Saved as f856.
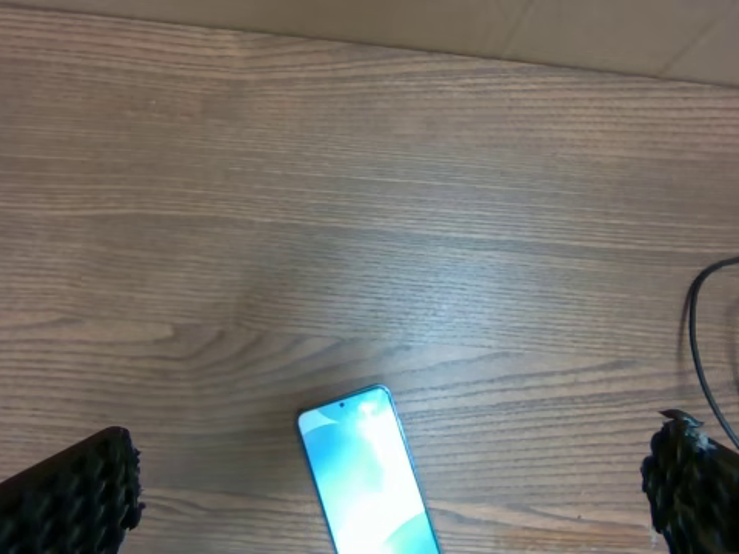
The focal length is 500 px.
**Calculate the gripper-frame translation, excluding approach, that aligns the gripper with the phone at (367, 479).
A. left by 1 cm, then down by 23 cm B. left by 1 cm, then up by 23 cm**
A

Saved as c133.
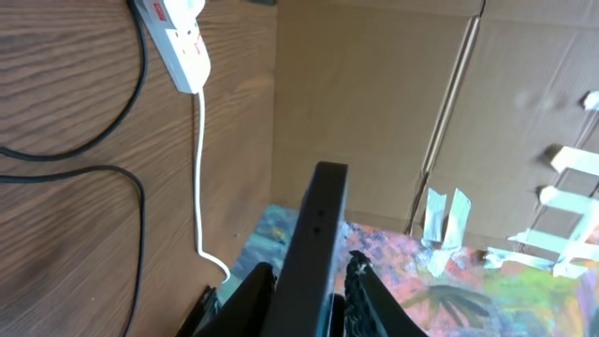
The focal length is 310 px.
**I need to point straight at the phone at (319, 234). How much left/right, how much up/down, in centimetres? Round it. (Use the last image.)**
Right by 1 cm, then up by 2 cm

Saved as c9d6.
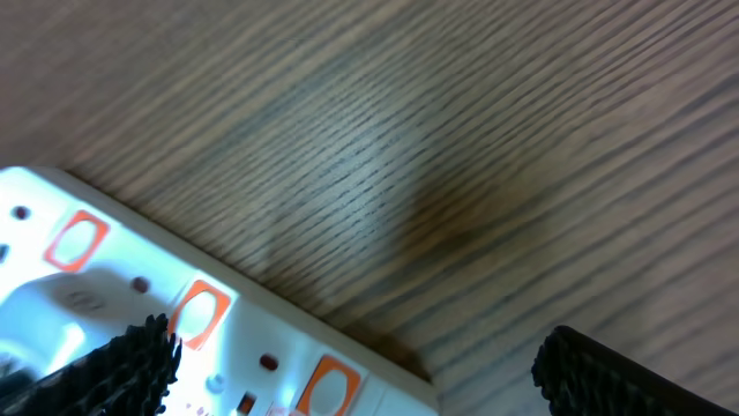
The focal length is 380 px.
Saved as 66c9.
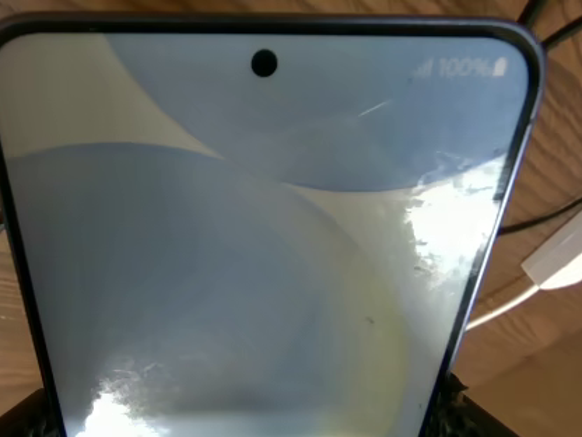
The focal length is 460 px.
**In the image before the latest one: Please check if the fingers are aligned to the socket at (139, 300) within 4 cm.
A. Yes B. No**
B

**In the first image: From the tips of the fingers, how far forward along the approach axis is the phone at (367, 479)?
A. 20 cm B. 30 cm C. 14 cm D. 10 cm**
A

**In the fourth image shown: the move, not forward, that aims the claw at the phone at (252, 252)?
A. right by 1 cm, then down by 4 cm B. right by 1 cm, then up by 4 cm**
B

